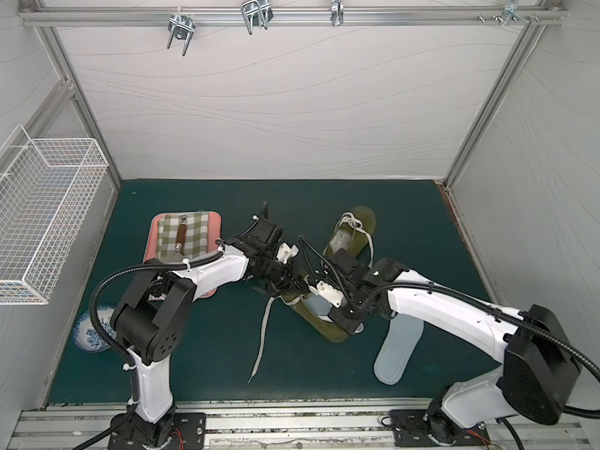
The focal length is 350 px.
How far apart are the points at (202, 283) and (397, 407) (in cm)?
55.3
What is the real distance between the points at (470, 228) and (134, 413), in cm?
111.1
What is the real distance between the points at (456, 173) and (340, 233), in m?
0.501
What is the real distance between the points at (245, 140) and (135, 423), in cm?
81.9
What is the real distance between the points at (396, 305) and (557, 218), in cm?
54.1
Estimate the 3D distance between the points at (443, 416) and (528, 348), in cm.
31.3
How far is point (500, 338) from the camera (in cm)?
45.1
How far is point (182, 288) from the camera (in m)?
0.504
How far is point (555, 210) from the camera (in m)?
0.820
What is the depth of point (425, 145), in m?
1.172
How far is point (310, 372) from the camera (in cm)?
82.7
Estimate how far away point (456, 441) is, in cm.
73.7
